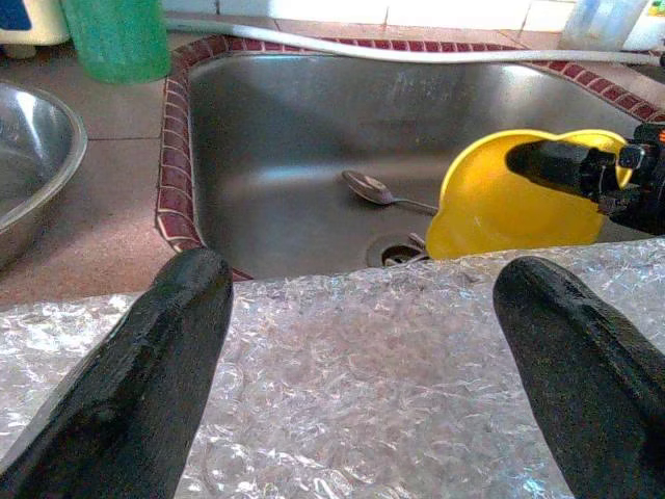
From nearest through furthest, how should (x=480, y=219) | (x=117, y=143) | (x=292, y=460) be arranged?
(x=292, y=460) < (x=117, y=143) < (x=480, y=219)

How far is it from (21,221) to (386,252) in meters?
0.34

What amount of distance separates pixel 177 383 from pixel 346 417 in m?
0.06

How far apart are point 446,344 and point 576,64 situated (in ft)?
1.54

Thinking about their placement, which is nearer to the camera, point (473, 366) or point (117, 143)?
point (473, 366)

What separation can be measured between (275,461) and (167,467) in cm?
3.8

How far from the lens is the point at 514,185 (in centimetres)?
30.7

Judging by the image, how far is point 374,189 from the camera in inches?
19.46

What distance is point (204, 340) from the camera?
83 mm

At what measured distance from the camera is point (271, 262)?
40.1 cm

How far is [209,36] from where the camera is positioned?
1.274ft

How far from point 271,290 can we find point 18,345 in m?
0.07

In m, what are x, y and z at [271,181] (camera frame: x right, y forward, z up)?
(-0.072, 0.470, 0.079)

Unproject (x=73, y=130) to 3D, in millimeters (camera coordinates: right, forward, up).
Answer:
(-115, 181, 53)

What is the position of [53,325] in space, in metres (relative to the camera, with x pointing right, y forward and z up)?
(-0.083, 0.123, -0.022)

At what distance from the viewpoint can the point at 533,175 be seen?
27.7 centimetres

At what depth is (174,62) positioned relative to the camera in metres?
0.33

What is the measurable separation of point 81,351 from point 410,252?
1.176 feet

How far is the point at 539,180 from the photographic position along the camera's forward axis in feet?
0.90

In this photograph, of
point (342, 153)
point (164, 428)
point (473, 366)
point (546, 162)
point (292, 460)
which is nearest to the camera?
point (164, 428)

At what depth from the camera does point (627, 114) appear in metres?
0.40

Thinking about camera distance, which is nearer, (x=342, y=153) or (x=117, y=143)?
(x=117, y=143)

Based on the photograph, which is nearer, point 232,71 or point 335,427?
point 335,427
